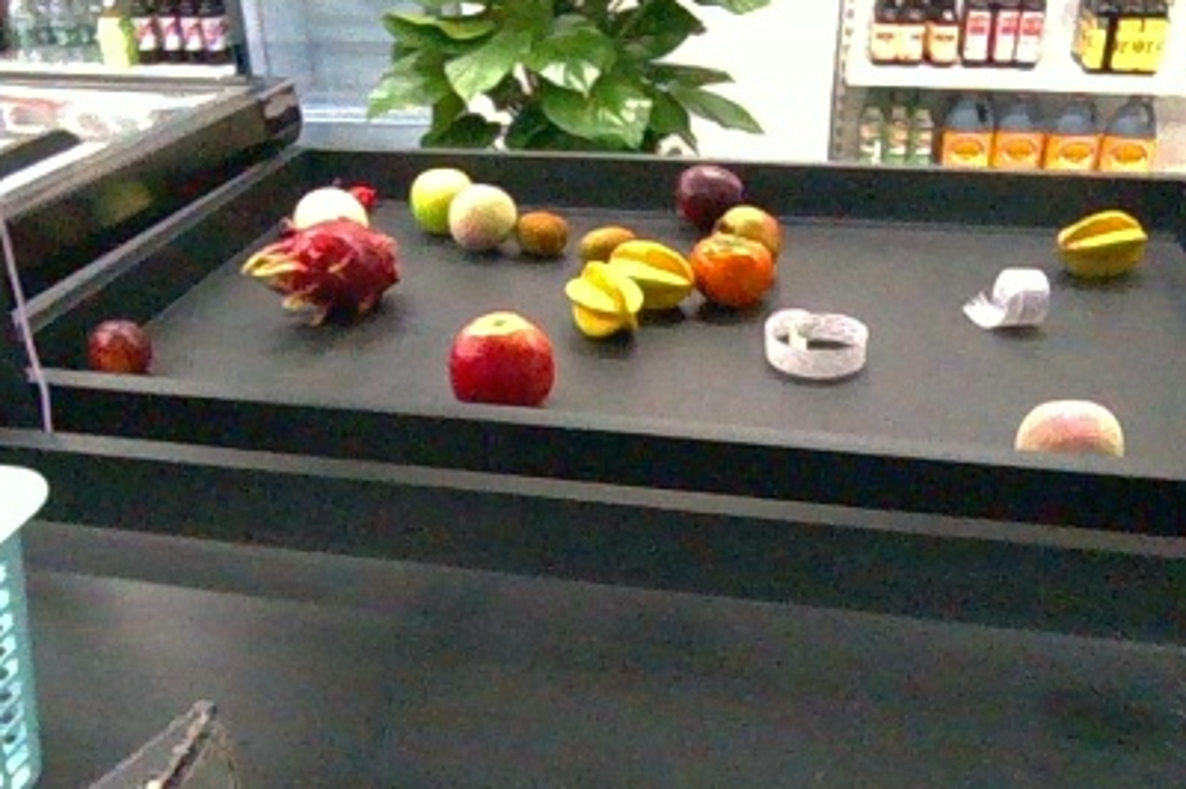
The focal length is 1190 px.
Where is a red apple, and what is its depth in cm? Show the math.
Pixel: (499, 351)
Edges: (449, 358), (552, 358)
Size in the image = 552 − 449 = 103 px
Physical size ≈ 9.3 cm
Distance from the camera = focal length × physical size / size in the image = 1190 × 9.3 / 103 = 107.4 cm
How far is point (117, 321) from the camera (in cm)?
114.8
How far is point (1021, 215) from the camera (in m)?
1.49
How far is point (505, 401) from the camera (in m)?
1.07
